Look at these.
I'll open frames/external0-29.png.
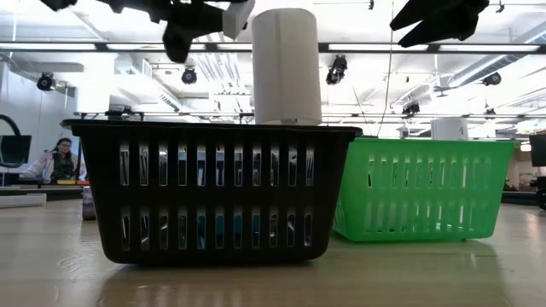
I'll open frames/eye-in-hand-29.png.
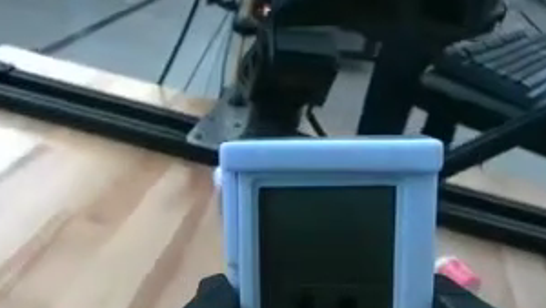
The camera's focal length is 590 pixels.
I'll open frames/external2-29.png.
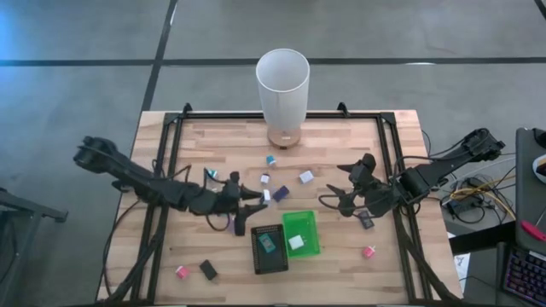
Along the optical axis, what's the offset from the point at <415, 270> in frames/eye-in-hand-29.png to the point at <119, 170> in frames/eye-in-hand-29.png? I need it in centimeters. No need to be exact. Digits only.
49
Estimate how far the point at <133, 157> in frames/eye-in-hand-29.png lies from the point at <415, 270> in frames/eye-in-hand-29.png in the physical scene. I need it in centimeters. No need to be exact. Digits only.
55
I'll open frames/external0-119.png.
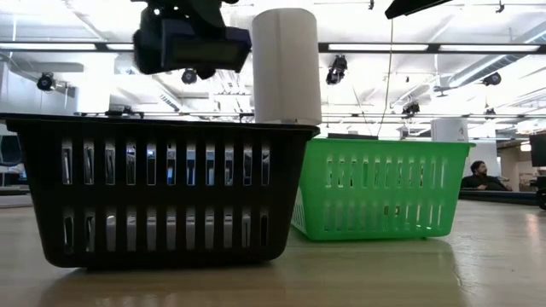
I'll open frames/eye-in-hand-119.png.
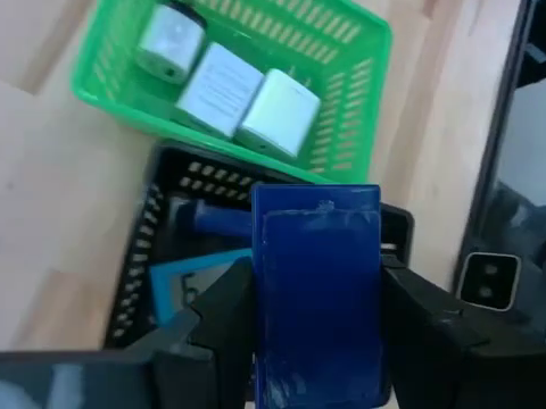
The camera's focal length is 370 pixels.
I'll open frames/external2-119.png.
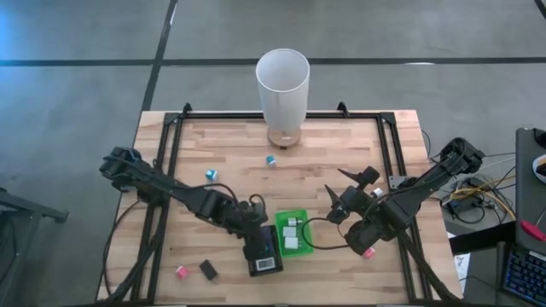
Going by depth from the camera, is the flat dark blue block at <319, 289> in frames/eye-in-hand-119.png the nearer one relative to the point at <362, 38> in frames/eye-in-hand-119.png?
yes
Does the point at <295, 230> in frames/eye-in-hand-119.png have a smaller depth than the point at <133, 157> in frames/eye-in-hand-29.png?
yes
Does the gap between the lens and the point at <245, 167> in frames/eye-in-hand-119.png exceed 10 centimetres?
yes
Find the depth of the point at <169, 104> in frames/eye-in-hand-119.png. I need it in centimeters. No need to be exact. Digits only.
22
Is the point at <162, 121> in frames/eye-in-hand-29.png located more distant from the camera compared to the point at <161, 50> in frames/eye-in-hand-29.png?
no
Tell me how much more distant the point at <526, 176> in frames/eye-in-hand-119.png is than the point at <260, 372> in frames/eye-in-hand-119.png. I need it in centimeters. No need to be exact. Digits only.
141
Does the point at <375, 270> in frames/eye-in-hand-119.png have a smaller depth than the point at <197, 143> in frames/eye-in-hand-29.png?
yes
